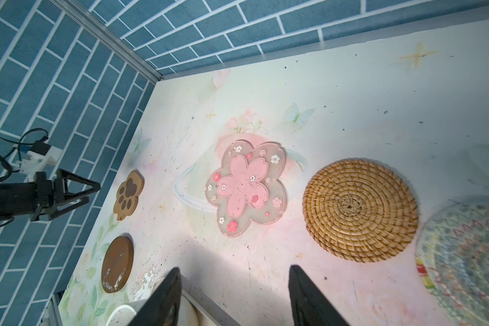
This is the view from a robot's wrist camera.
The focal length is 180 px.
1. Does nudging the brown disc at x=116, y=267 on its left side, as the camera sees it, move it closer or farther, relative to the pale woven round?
closer
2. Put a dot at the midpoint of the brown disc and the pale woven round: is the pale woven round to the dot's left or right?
right
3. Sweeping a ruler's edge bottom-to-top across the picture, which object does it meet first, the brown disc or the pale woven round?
the brown disc
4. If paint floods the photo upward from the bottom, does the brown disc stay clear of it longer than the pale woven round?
no
